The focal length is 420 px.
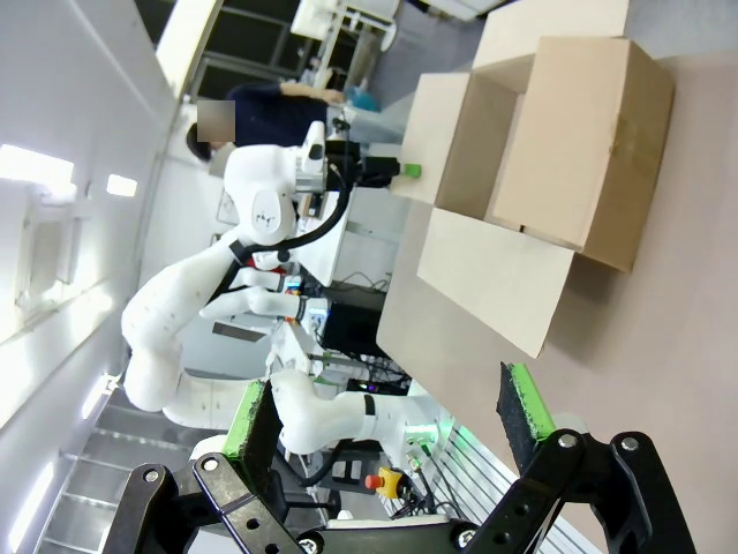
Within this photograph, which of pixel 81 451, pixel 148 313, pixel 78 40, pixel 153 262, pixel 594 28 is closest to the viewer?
pixel 594 28

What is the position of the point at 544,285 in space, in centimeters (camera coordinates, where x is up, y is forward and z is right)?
(0.0, 42.4, 18.8)

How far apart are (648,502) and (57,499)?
3965mm

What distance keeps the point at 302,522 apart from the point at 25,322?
2.87 metres

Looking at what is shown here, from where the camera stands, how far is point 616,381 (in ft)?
1.35

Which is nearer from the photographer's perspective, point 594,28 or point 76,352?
point 594,28

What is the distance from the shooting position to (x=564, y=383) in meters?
0.49

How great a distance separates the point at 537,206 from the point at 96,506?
3800mm

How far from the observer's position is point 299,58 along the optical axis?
5.21 metres

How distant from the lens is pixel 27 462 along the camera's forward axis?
7.036ft

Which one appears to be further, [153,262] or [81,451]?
[153,262]

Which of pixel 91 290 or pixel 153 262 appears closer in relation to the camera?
pixel 91 290

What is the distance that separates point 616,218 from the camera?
0.39m

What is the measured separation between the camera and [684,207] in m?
0.36

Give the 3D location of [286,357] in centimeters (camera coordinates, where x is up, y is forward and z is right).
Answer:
(-40.7, 235.6, -47.2)

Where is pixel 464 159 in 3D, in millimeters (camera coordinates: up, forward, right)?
(215, 685, 162)

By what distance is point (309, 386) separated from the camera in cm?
91.2

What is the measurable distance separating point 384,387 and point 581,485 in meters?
2.26

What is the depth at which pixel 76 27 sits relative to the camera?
194.4cm

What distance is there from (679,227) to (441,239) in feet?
1.22

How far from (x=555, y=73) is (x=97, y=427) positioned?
475.6cm

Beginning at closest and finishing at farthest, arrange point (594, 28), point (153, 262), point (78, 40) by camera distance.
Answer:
point (594, 28)
point (78, 40)
point (153, 262)

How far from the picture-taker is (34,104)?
1761 mm
